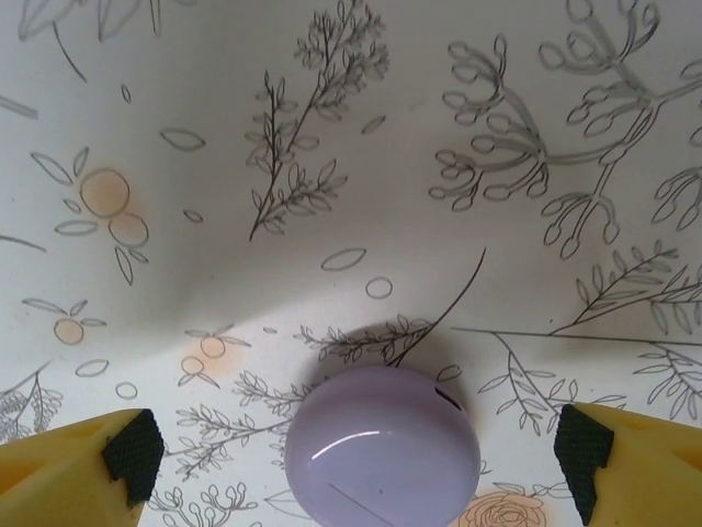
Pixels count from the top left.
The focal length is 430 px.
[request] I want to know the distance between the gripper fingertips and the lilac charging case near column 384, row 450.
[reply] 13mm
